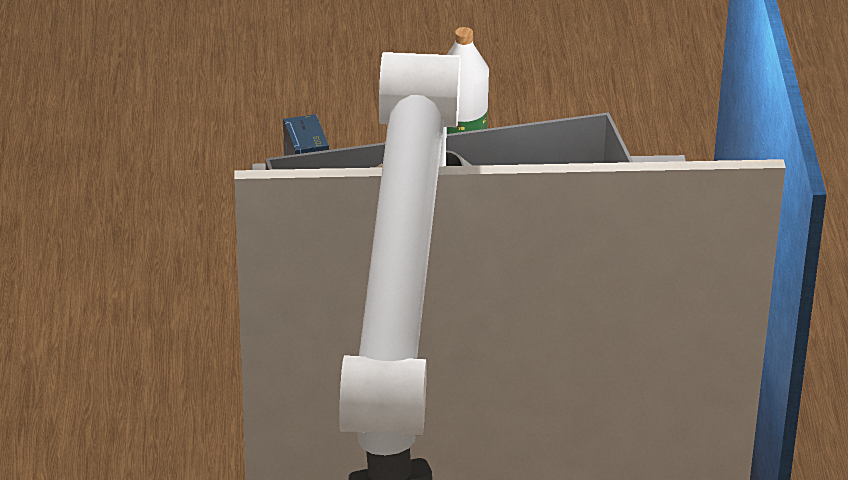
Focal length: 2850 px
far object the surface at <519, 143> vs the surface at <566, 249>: The surface at <519, 143>.
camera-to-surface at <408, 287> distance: 3.85 metres.
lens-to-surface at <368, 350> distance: 3.81 metres.
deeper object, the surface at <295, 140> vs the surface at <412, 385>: The surface at <295, 140>.
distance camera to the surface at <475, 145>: 4.85 metres.
